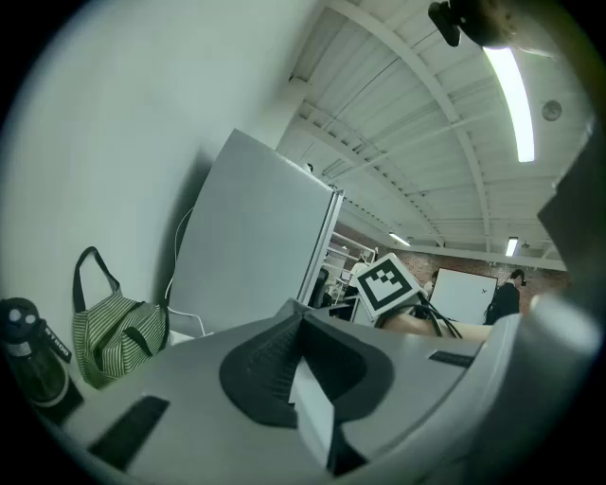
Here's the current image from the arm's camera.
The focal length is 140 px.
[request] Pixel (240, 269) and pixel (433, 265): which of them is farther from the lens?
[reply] pixel (433, 265)
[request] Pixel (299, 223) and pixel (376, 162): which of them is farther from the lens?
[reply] pixel (376, 162)
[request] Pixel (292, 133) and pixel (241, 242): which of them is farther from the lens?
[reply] pixel (292, 133)
